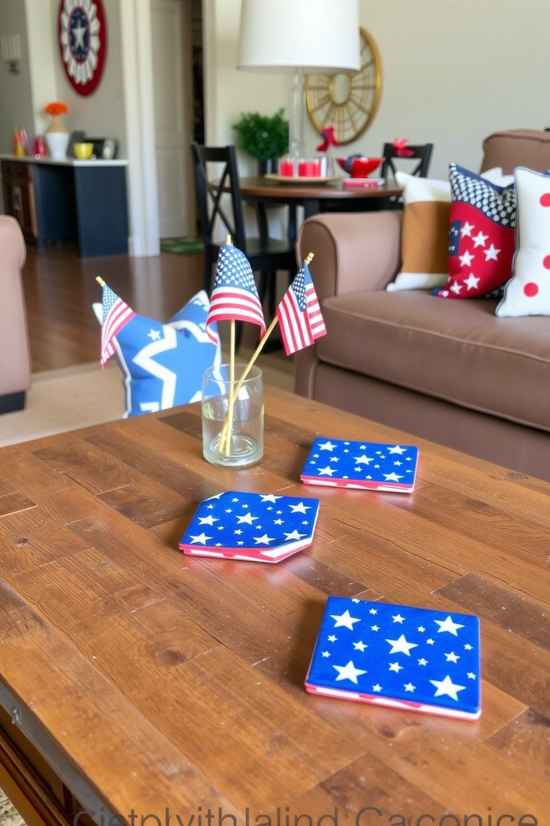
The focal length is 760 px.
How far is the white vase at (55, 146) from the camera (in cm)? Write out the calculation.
Endpoints: (57, 132), (57, 160)
Real size ≈ 24.9 cm
Apparent size = 160 - 132 = 28 px
Depth = focal length × real size / apparent size = 760 × 24.9 / 28 = 675.9 cm
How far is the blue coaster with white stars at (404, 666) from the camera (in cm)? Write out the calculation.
Endpoints: (315, 642), (480, 670)
Real size ≈ 17.0 cm
Apparent size = √((480 - 315)² + (670 - 642)²) = 167 px
Depth = focal length × real size / apparent size = 760 × 17.0 / 167 = 77.4 cm
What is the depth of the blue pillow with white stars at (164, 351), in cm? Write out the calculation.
Endpoints: (203, 291), (123, 417)
Real size ≈ 34.5 cm
Apparent size = √((203 - 123)² + (417 - 291)²) = 149 px
Depth = focal length × real size / apparent size = 760 × 34.5 / 149 = 176.0 cm
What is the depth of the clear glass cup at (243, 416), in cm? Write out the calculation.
Endpoints: (225, 364), (225, 467)
Real size ≈ 17.6 cm
Apparent size = 467 - 364 = 103 px
Depth = focal length × real size / apparent size = 760 × 17.6 / 103 = 129.9 cm
